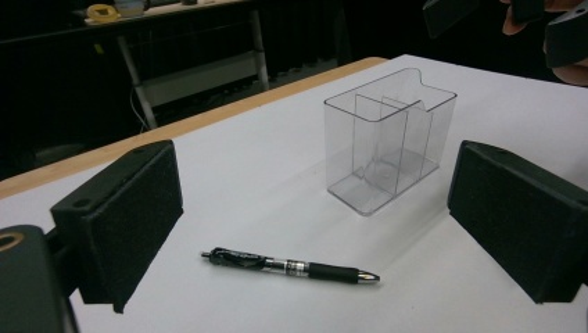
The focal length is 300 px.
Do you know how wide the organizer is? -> 136 mm
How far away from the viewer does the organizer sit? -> 262 mm
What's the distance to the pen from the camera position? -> 254 mm
